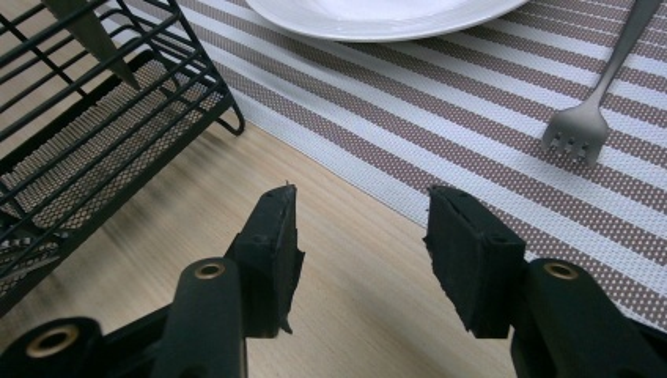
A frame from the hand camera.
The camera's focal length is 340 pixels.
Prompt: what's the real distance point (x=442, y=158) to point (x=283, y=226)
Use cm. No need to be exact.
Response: 11 centimetres or so.

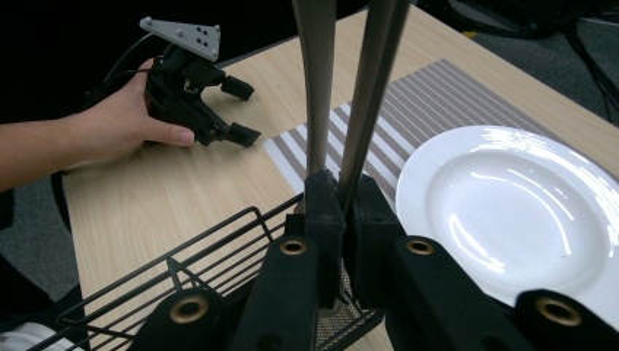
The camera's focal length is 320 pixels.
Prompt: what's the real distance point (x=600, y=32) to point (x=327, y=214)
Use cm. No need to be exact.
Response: 207 centimetres or so.

